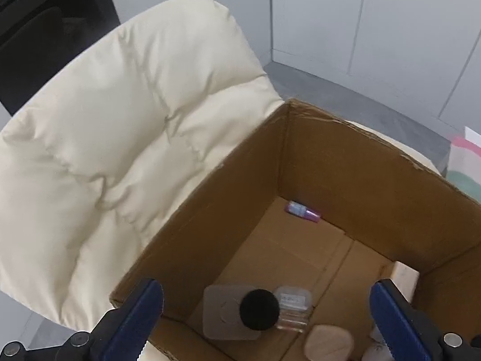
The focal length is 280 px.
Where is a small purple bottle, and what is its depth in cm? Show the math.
Position in the image: (303, 212)
Edge pixels: (286, 206), (320, 218)
Size in pixels = √((320 − 286)² + (218 − 206)²) = 36 px
Physical size ≈ 5.8 cm
Depth = focal length × physical size / size in pixels = 280 × 5.8 / 36 = 45.1 cm
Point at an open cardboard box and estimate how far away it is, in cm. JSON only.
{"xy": [357, 177], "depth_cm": 32.5}
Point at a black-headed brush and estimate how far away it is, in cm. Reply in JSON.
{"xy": [261, 309], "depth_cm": 34.7}
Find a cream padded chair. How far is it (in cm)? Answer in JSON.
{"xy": [98, 155], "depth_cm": 29.6}
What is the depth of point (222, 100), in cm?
40.6
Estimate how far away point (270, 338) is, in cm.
36.2
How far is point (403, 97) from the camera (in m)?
1.06
